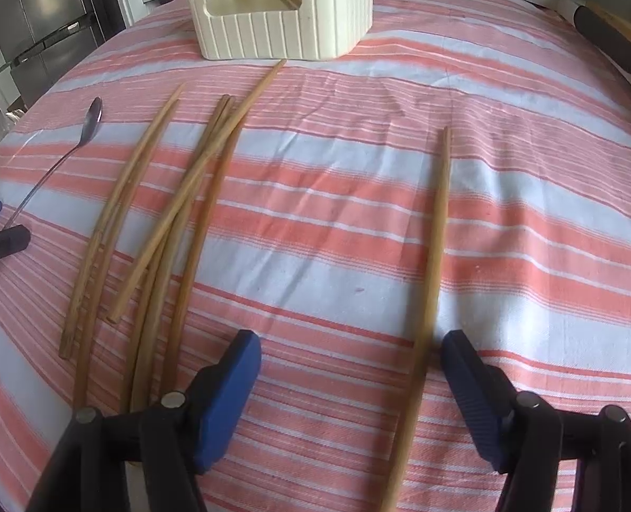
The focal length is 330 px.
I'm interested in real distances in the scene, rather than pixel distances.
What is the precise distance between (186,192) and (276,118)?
7.9 centimetres

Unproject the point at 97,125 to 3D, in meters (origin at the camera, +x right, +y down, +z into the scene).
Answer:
(-0.205, -0.117, 0.233)

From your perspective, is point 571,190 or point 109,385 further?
point 571,190

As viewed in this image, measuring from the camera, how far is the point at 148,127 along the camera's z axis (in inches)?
8.15

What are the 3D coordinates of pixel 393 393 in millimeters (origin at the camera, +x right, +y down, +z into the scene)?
(27, 50, 107)

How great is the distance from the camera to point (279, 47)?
23.7 cm

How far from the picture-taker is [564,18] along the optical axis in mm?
353

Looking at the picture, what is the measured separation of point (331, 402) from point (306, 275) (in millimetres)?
53

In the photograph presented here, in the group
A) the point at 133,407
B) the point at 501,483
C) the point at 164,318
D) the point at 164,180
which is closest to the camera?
the point at 501,483

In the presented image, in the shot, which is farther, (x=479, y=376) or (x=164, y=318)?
(x=164, y=318)

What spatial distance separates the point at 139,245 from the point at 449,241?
0.505ft

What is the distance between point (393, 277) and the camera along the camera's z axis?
132 millimetres

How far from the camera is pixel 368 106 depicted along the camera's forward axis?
0.644ft

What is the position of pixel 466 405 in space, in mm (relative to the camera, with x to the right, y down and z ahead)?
(42, 44, 79)

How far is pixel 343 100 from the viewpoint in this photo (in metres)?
0.201

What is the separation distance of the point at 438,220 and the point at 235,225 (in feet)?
0.317

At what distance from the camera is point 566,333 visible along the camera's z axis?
0.106 m

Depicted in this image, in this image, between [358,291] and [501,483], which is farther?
[358,291]

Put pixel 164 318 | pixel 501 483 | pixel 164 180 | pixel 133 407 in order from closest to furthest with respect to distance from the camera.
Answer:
pixel 501 483 < pixel 133 407 < pixel 164 318 < pixel 164 180

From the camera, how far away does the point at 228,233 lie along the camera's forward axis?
0.497 feet

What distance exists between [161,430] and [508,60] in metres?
0.357

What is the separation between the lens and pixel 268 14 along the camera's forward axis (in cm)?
21.1

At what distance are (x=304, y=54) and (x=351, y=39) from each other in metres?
0.045
